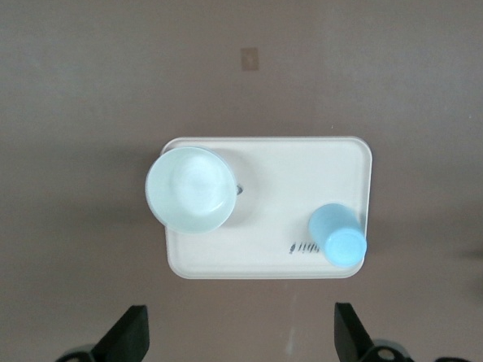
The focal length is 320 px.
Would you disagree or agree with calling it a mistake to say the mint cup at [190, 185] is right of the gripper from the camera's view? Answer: agree
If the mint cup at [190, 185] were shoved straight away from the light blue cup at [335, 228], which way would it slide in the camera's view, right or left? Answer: left
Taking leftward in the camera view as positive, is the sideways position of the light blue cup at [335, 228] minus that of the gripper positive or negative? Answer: negative
